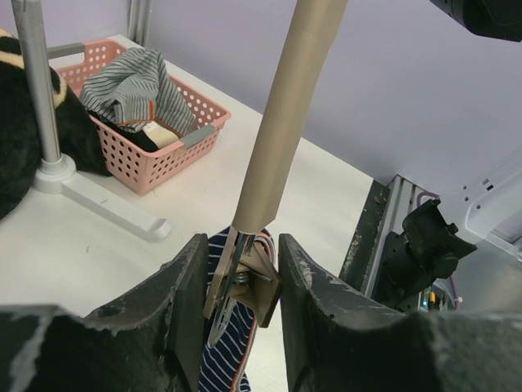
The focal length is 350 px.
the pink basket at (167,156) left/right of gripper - Left.
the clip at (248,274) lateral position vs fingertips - Right 0.2 cm.
